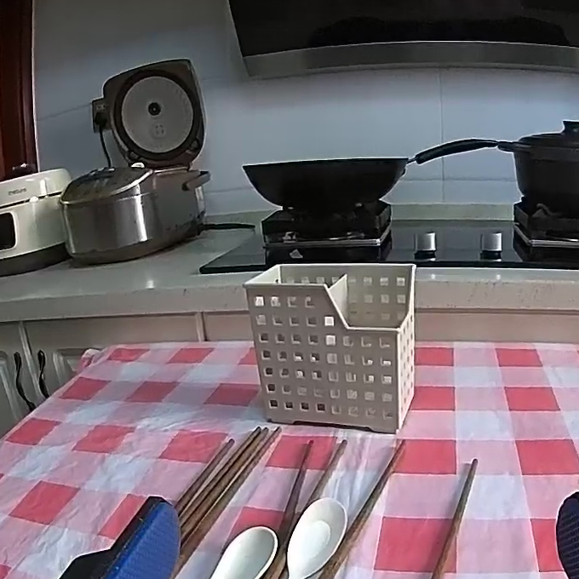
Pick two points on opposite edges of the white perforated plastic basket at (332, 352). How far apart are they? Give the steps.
Actual size ≈ 16.5 cm
Edges: (330, 265), (332, 425)
Size in the image = √((332 − 330)² + (425 − 265)²) = 160 px
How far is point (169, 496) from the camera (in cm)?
42.2
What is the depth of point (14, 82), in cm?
112.3
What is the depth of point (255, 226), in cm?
121.0
